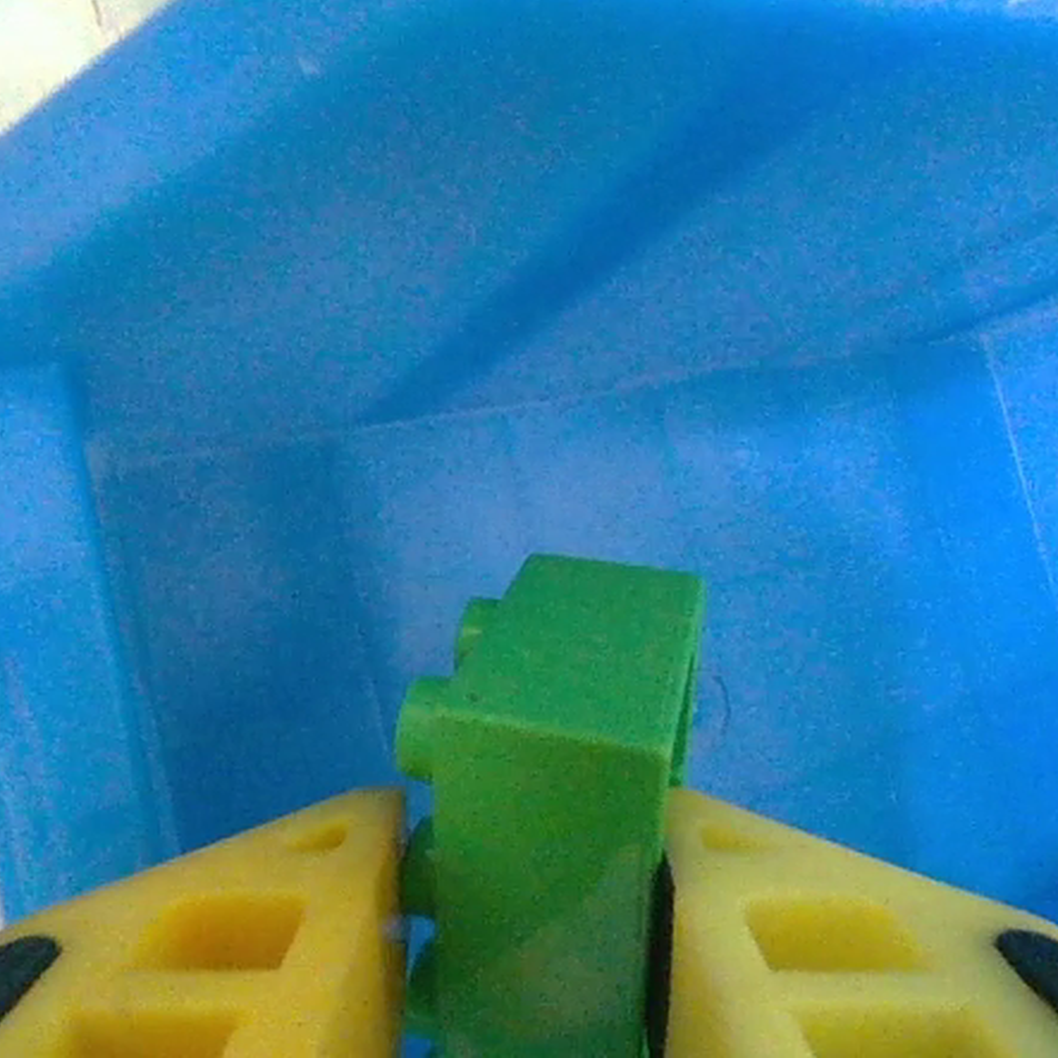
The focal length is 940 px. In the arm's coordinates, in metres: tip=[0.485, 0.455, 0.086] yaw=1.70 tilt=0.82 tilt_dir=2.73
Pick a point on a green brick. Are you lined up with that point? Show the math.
Green brick: at (557, 796)
Spot straight below the gripper: (524, 841)
Offset right in the image ≈ -0.007 m, ignoring height (the point only appears right of the landing spot because of the viewpoint)
Offset up in the image ≈ 0.006 m
Image right, in the arm's axes = (cos(yaw), sin(yaw)) = (cos(1.70), sin(1.70)) = (-0.129, 0.992)
Image up, in the arm's axes = (-sin(yaw), cos(yaw)) = (-0.992, -0.129)
Move = offset right × image right + offset up × image up = -0.007 × (-0.129, 0.992) + 0.006 × (-0.992, -0.129) = (-0.005, -0.008) m
Target = tip + move = (0.485, 0.455) + (-0.005, -0.008) = (0.480, 0.447) m
Length of the move = √((-0.005)² + (-0.008)²) = 0.009 m
Lined up (within 0.02 m)? 0.009 < 0.02, so yes
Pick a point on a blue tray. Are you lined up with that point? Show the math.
Blue tray: at (354, 223)
Spot straight below the gripper: (524, 841)
Offset right in the image ≈ -0.025 m
Offset up in the image ≈ 0.053 m
Image right, in the arm's axes = (cos(yaw), sin(yaw)) = (cos(1.70), sin(1.70)) = (-0.129, 0.992)
Image up, in the arm's axes = (-sin(yaw), cos(yaw)) = (-0.992, -0.129)
Move = offset right × image right + offset up × image up = -0.025 × (-0.129, 0.992) + 0.053 × (-0.992, -0.129) = (-0.049, -0.032) m
Target = tip + move = (0.485, 0.455) + (-0.049, -0.032) = (0.436, 0.423) m
Length of the move = √((-0.049)² + (-0.032)²) = 0.059 m
Lined up (within 0.02 m)? 0.059 ≥ 0.02, so no
